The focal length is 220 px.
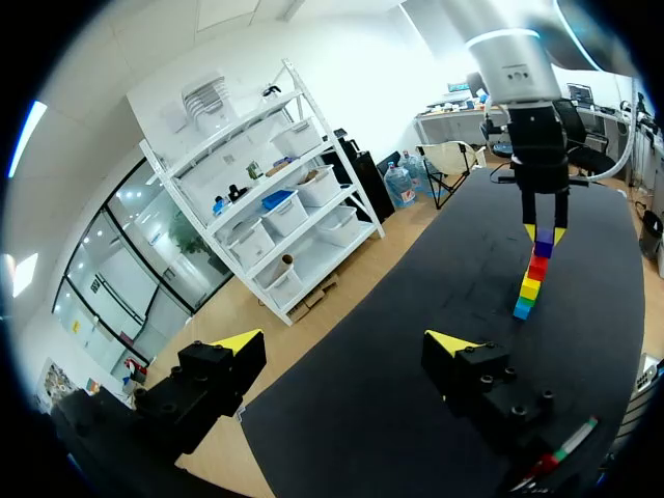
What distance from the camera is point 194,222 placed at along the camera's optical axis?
3.554ft

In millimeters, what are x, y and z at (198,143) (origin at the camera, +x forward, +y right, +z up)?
(1196, -1047, 803)

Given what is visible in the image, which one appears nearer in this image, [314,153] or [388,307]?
[388,307]

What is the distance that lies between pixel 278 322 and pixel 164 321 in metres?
2.143

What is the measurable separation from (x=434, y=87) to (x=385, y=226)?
7.484 feet

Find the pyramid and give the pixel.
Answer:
(531, 285)

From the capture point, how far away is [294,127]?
1.239m

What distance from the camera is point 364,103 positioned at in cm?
197.6

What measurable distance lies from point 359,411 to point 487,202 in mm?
650

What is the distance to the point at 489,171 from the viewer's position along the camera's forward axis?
26.52 inches

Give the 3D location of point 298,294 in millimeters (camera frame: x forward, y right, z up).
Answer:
(1619, -332, -309)

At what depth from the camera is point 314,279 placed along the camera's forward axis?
5.379 ft

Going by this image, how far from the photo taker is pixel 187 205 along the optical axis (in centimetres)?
103.3

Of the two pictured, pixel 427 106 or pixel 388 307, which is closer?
pixel 388 307

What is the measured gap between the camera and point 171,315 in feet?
7.688

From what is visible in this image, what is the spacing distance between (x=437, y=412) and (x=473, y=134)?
3088 mm

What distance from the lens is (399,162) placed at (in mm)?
2097

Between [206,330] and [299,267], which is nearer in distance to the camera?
[299,267]
